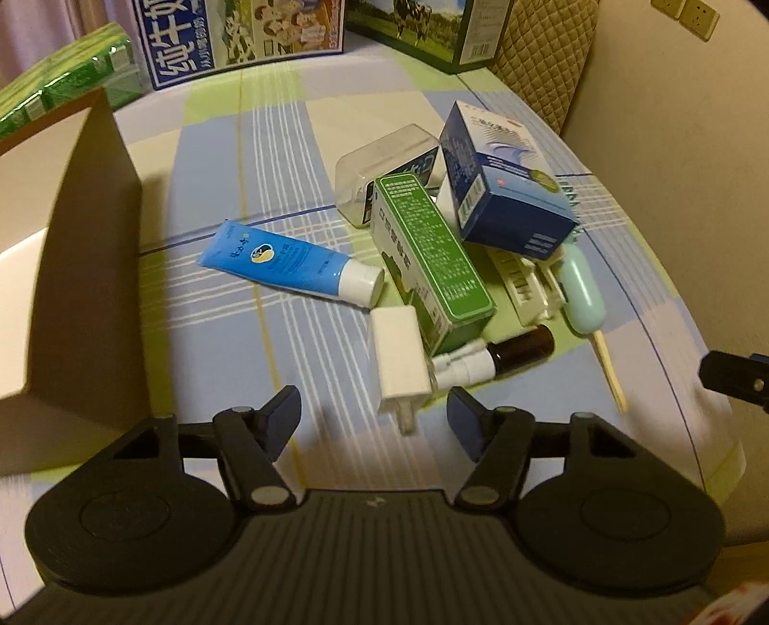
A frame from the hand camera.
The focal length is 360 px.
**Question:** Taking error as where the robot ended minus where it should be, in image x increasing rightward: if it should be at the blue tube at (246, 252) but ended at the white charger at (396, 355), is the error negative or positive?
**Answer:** positive

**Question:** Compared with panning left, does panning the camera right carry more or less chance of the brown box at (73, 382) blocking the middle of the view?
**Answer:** less

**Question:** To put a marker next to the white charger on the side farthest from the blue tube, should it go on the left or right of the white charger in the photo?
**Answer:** right

